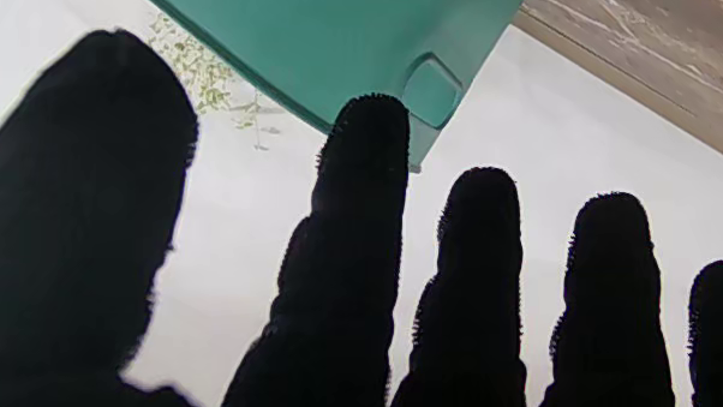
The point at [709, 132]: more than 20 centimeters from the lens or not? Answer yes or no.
Yes.
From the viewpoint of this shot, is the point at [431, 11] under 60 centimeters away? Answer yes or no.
Yes.
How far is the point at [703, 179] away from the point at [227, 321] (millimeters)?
Approximately 465 millimeters.
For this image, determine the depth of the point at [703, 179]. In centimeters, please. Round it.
Somewhere near 54 centimeters.
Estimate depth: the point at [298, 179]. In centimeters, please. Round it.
It's roughly 68 centimeters from the lens.
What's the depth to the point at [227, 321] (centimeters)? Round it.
It's roughly 68 centimeters from the lens.
